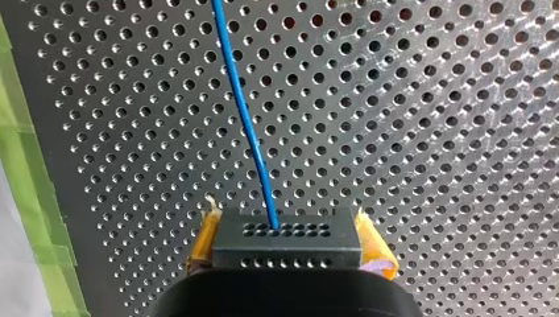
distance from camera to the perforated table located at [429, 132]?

31.3 cm

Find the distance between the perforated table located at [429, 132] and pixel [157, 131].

21.9 cm

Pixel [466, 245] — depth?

35.9 cm

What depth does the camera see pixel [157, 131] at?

32.9 cm

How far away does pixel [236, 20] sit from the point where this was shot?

28.4 cm

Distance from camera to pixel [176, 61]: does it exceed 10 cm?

yes

